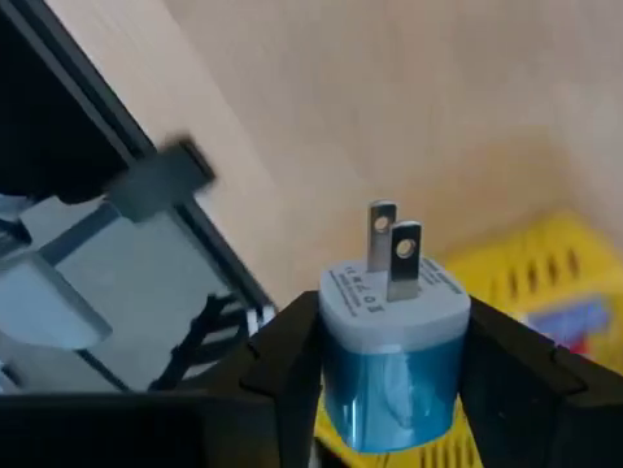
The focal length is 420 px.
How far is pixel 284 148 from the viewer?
0.589ft

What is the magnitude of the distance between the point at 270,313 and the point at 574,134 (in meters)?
0.169

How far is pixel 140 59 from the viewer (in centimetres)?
17.1

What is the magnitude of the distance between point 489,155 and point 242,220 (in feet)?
0.382

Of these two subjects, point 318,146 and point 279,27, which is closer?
point 279,27

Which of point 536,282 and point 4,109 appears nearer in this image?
point 536,282

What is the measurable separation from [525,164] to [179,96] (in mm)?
142

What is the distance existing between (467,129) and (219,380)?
0.134 meters

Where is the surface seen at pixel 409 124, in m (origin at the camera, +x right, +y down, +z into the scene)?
(0.038, -0.043, 0.161)

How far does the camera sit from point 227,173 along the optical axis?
19.4 centimetres

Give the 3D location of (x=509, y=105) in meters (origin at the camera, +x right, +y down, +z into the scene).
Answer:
(0.072, -0.047, 0.148)

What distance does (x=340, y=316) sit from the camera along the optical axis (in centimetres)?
7.8

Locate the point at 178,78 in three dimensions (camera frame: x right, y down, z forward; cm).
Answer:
(-5.3, -6.2, 17.2)

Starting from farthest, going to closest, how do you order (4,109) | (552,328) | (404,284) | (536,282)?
1. (4,109)
2. (552,328)
3. (536,282)
4. (404,284)

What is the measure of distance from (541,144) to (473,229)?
45mm

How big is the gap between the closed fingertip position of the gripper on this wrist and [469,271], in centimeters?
7.7

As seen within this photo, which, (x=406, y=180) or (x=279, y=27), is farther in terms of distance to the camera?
(x=406, y=180)

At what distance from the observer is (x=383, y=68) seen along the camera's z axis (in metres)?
0.151

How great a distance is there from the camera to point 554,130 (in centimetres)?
14.9

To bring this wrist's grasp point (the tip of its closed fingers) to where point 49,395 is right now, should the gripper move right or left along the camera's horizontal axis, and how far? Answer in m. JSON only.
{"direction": "left", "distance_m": 0.041}

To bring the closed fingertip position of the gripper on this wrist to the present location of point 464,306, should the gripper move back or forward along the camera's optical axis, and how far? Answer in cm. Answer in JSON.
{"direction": "back", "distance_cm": 2.8}

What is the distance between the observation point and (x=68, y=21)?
0.169 m

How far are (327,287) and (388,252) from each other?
0.015 meters

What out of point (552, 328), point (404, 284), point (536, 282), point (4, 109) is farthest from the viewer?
point (4, 109)

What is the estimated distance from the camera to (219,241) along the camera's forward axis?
216mm

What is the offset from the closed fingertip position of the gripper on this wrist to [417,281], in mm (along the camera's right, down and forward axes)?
(2, -10, -26)

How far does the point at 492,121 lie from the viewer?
15.3 cm
